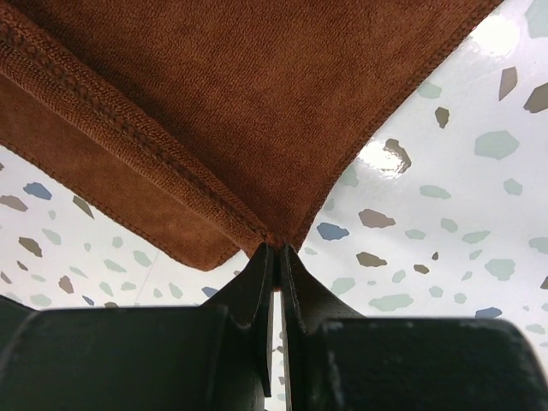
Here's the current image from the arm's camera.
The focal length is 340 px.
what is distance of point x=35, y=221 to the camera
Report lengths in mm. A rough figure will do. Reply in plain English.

The range from the camera to point x=35, y=221 is 232 mm.

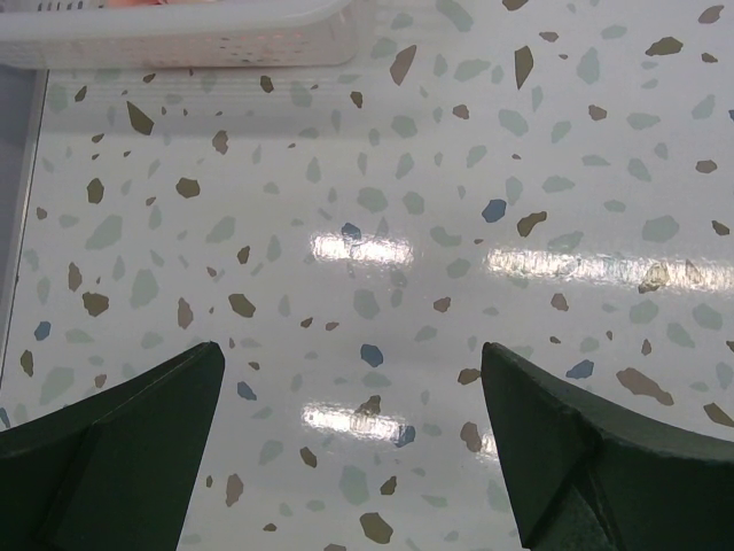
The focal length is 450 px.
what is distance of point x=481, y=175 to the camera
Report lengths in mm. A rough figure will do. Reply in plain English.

The range from the camera to point x=481, y=175 is 270 mm.

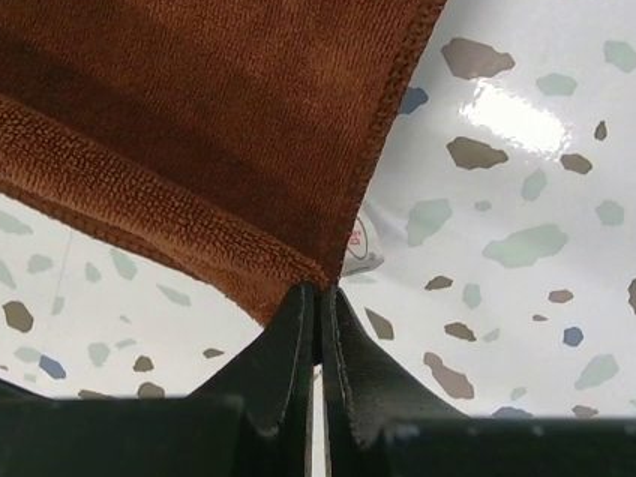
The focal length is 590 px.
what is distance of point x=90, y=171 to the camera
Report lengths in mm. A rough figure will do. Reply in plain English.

The range from the camera to point x=90, y=171 is 140 mm.

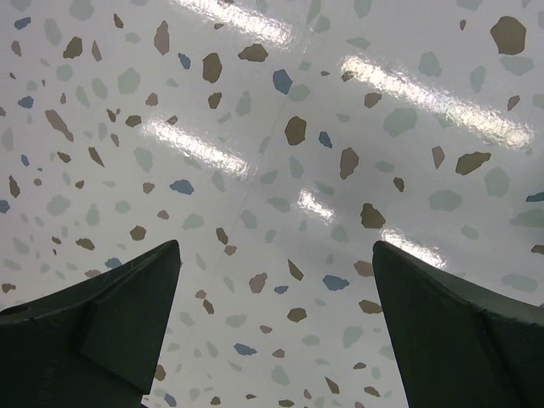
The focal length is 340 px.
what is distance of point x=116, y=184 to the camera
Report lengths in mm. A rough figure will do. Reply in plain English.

The range from the camera to point x=116, y=184 is 267 mm.

